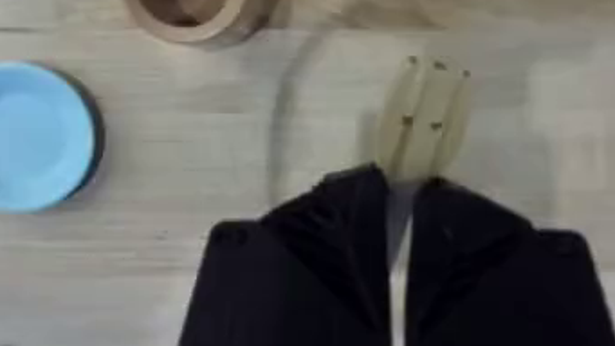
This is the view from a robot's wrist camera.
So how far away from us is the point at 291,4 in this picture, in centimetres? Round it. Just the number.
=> 36
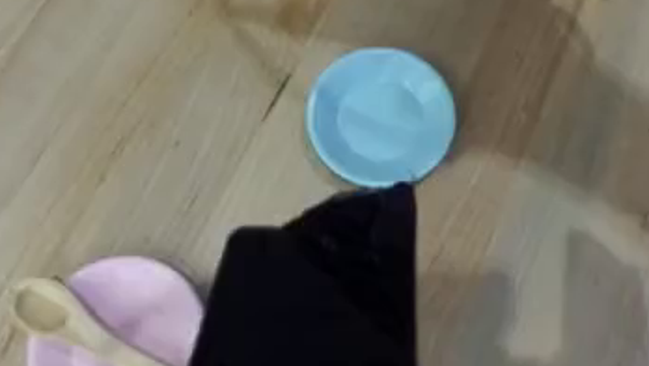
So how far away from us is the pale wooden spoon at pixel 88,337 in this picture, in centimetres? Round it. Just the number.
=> 33
